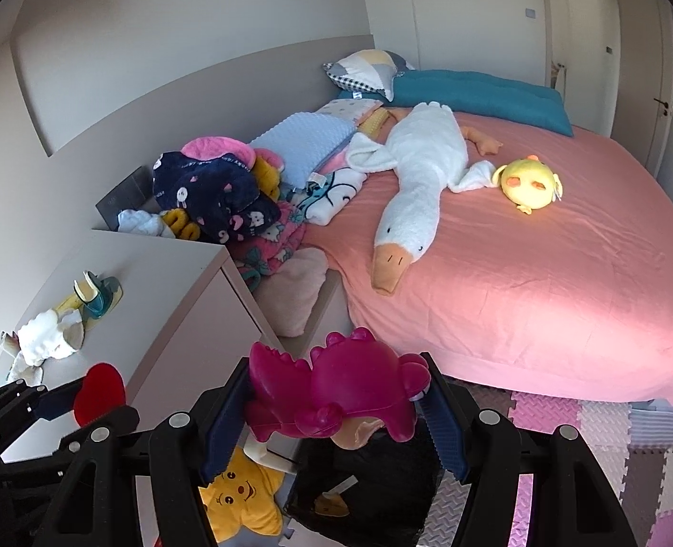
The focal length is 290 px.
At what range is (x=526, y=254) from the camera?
0.62m

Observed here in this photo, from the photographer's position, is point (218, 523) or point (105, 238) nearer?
point (105, 238)

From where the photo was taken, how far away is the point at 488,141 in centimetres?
95.1

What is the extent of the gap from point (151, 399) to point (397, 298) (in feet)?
1.87

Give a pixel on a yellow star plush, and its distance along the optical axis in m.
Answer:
[240,500], 0.621 m

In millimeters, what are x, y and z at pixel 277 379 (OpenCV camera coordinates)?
(-20, 37, 95)

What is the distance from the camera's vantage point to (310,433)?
0.282 feet

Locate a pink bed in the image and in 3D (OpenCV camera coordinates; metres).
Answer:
(525, 276), at (0.441, 0.001, 0.580)

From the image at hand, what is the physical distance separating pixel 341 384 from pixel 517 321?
2.182 ft

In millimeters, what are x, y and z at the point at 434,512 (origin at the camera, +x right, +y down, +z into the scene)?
(218, 522, 454)

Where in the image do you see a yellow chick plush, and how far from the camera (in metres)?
[528,184], 0.682 metres

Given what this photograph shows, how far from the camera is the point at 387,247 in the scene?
61.7 cm

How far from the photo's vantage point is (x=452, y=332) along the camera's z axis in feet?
2.28

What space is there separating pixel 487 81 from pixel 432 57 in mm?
1034

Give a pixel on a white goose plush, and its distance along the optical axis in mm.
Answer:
[416, 177], 726 mm

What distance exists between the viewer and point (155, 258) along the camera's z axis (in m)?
0.35

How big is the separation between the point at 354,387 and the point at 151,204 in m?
0.80

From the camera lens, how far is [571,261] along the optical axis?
573 mm

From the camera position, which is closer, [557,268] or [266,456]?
[266,456]

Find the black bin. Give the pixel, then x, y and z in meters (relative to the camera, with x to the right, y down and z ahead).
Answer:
(368, 505), at (0.091, 0.644, 0.624)

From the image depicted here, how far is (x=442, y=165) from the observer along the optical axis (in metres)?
0.75

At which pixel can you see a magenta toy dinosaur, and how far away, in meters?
(336, 391), 0.088 meters

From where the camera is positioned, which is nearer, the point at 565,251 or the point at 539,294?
the point at 539,294
